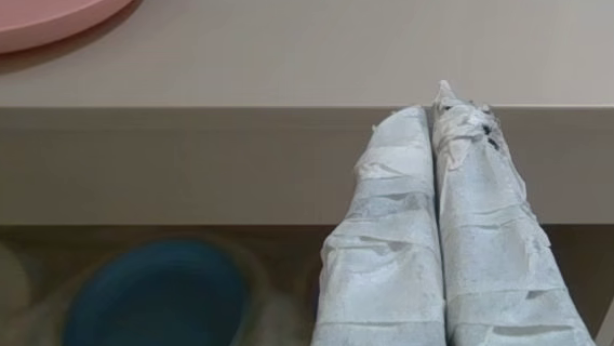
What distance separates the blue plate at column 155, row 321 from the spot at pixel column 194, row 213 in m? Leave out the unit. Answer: 0.378
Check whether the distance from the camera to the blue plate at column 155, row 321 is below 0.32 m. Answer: no
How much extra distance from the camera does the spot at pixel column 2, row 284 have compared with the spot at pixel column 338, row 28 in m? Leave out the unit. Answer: 0.407
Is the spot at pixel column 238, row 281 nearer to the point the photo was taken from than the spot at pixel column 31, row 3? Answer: no
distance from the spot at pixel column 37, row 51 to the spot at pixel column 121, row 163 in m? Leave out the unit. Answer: 0.080
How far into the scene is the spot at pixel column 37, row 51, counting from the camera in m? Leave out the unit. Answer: 0.395
